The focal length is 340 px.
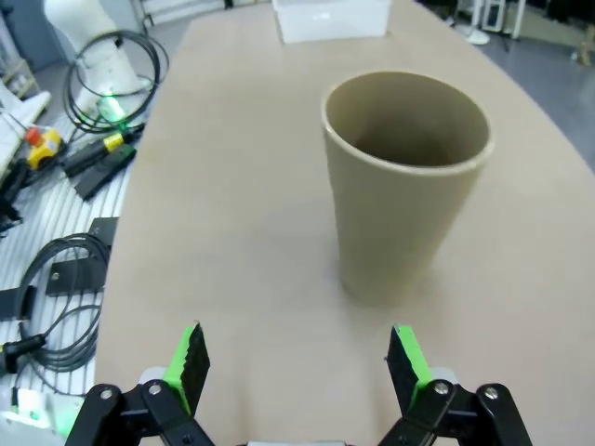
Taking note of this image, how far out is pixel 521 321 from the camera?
23.6 cm

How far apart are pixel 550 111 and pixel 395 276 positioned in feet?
8.212

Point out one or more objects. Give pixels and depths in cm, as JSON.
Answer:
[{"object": "cup", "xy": [399, 215], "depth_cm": 15.3}]

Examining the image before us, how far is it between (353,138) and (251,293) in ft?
0.500

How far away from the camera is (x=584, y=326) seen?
0.724ft

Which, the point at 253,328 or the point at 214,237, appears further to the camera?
the point at 214,237

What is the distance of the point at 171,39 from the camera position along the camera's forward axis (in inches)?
113.49

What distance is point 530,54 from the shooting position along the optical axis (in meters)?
2.304

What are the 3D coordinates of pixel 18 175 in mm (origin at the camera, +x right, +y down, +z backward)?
(-682, -143, -603)

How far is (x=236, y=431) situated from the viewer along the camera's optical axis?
0.698 ft

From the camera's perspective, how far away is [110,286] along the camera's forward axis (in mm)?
291

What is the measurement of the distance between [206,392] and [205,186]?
21.4cm

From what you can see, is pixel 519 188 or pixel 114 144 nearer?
pixel 519 188

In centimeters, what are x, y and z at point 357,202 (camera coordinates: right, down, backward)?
(2.8, -1.5, -16.1)

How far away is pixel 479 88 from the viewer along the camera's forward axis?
1.417ft

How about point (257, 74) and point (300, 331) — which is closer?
point (300, 331)

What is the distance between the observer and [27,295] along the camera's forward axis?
0.440m

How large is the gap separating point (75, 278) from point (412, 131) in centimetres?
51.9
